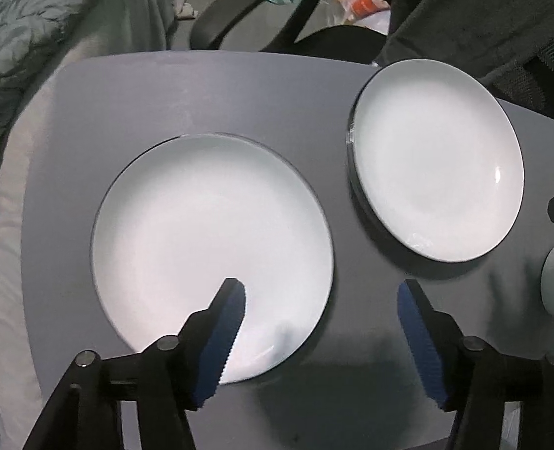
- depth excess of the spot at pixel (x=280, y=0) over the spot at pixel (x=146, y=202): 74.4 cm.
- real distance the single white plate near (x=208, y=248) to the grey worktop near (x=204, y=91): 13.0 cm.
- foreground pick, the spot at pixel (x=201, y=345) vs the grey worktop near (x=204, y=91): The spot at pixel (x=201, y=345).
